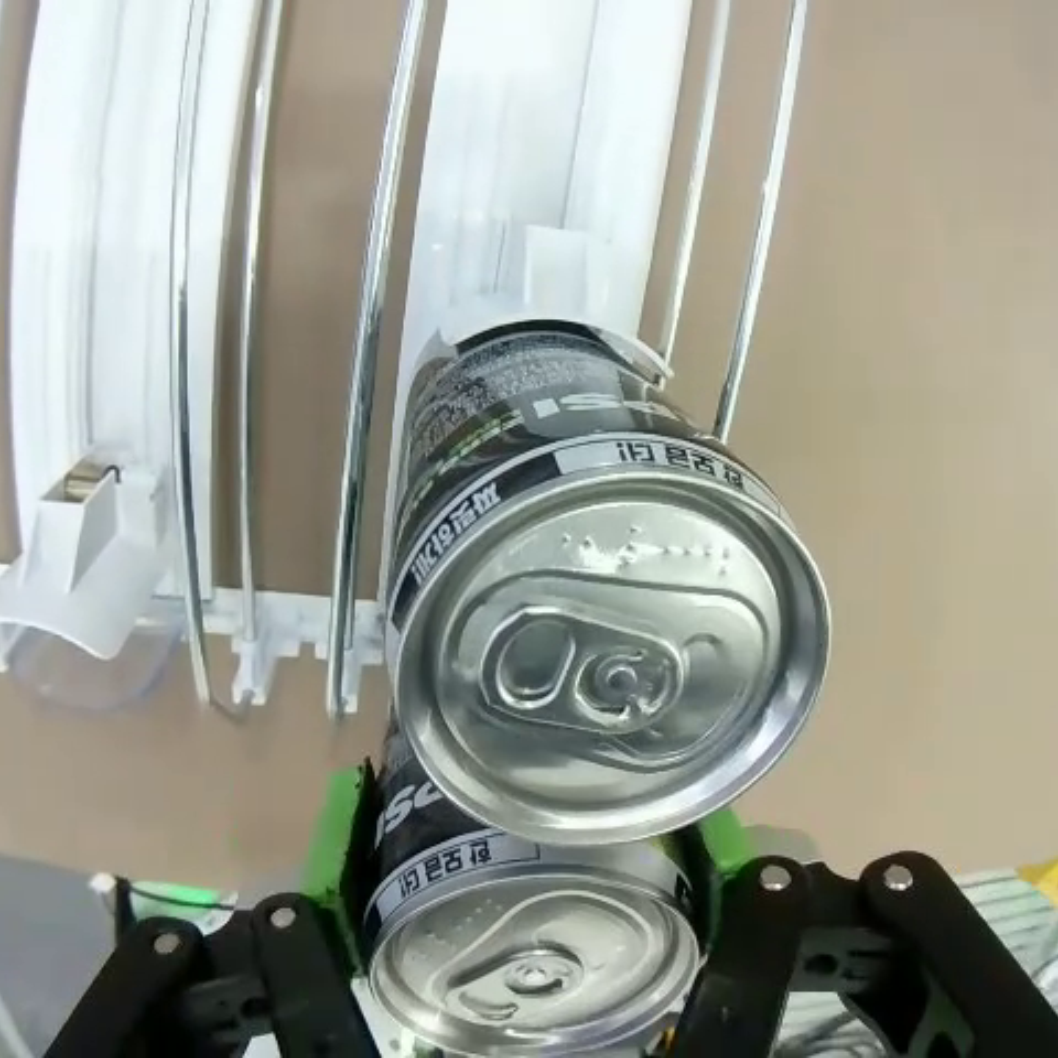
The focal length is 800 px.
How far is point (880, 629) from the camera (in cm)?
27.4
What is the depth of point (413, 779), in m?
0.122
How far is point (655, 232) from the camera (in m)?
0.209
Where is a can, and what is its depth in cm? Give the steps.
Pixel: (609, 600)
Opposite edges: (391, 583), (821, 583)
Size in the image = 821 - 391 = 430 px
True size ≈ 5.1 cm
Depth = focal length × true size / size in the image = 800 × 5.1 / 430 = 9.5 cm
